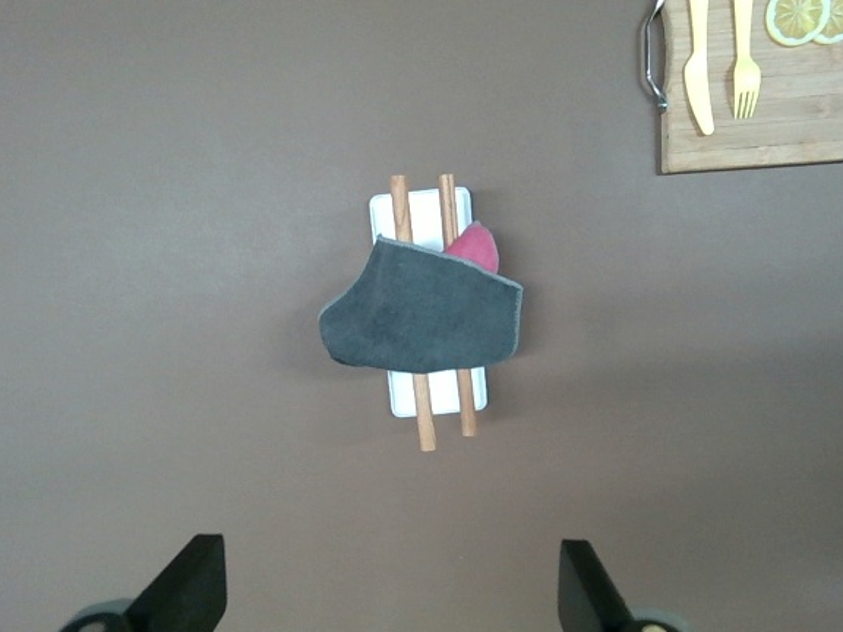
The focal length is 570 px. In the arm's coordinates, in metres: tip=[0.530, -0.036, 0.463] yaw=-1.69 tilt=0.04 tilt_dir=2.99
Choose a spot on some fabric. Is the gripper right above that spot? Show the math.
Fabric: at (422, 310)
Where the gripper would land: (418, 376)
Gap right in the picture ≈ 0.005 m
Gap up in the picture ≈ 0.061 m
Picture right, in the arm's axes = (cos(yaw), sin(yaw)) = (cos(-1.69), sin(-1.69)) = (-0.119, -0.993)
Picture up, in the arm's axes = (-sin(yaw), cos(yaw)) = (0.993, -0.119)
Move = gap right × picture right + gap up × picture up = 0.005 × (-0.119, -0.993) + 0.061 × (0.993, -0.119) = (0.060, -0.012) m
Goal = tip + move = (0.530, -0.036) + (0.060, -0.012) = (0.590, -0.048) m
Distance to move = √(0.060² + (-0.012)²) = 0.061 m
Lined up (within 0.02 m)? 0.061 ≥ 0.02, so no
